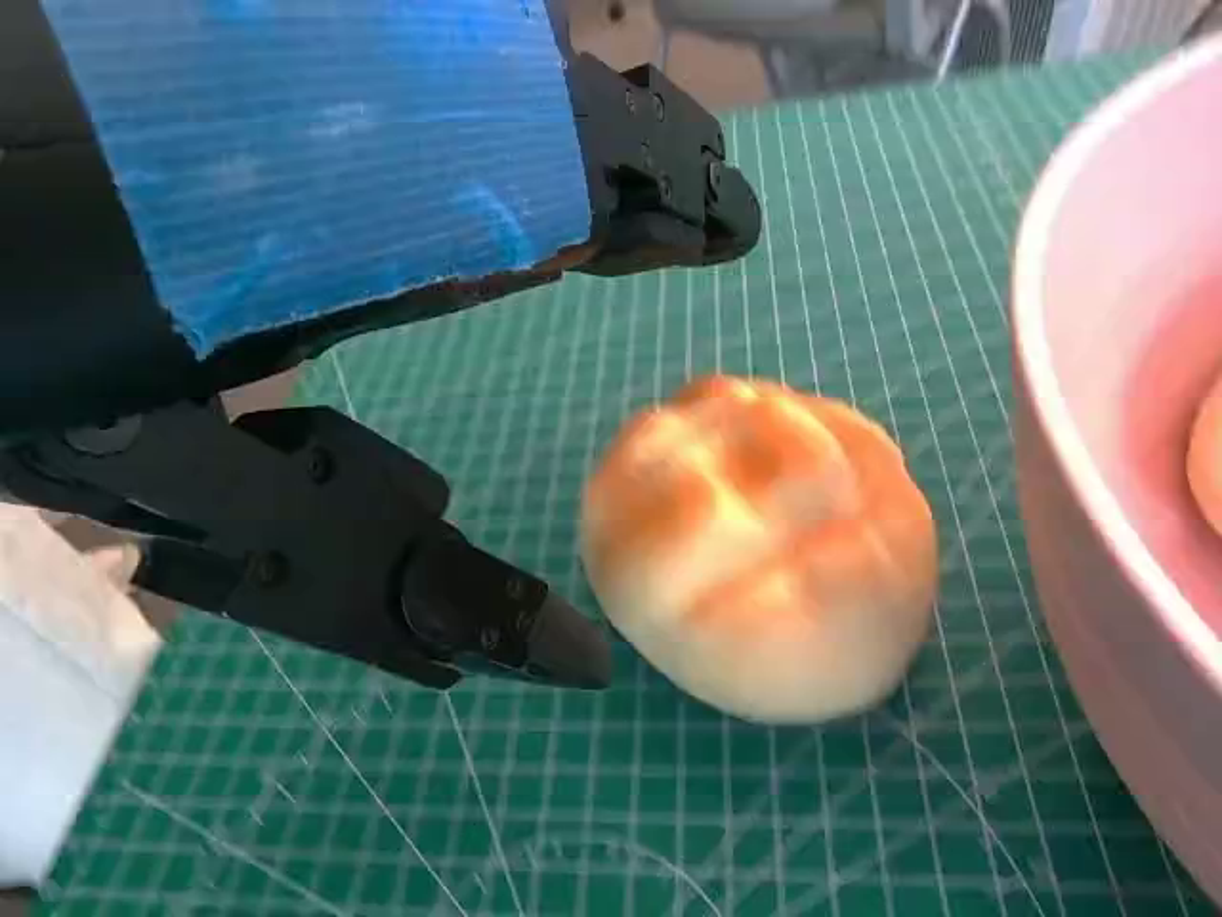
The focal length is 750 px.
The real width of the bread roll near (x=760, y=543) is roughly 3.0 inches.
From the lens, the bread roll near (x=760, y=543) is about 5.8 inches away.
